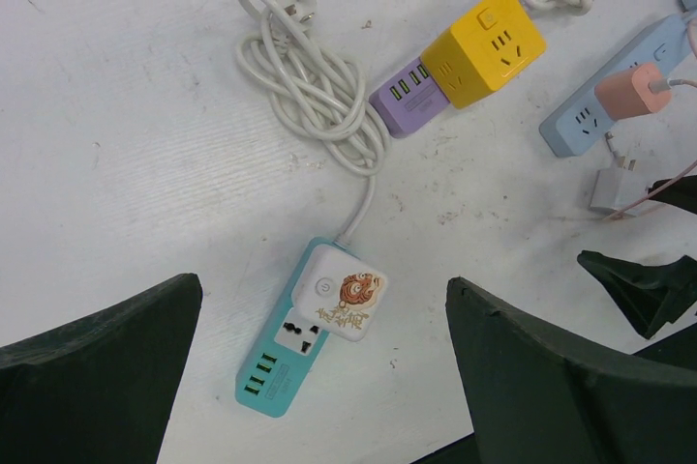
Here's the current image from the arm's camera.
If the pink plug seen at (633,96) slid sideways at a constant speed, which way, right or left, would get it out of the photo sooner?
Right.
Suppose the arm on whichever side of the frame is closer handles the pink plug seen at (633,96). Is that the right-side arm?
Yes.
